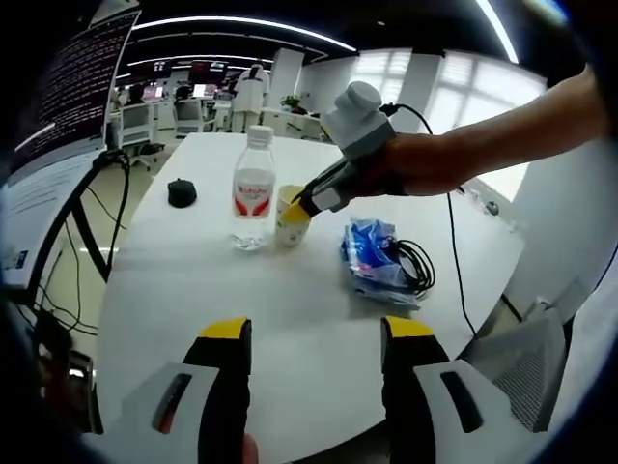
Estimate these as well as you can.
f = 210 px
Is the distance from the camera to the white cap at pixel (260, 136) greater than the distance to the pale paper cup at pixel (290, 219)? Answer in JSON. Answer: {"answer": false}
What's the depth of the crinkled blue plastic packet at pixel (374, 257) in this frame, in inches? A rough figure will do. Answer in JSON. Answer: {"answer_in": 12}
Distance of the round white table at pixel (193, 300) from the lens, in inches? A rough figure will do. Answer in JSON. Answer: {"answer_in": 8}
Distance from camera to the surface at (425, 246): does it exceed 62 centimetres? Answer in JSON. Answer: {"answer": false}
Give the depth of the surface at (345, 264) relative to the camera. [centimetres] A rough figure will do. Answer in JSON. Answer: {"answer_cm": 33}
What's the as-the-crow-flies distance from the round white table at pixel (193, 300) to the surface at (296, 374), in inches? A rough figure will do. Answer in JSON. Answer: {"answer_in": 6}
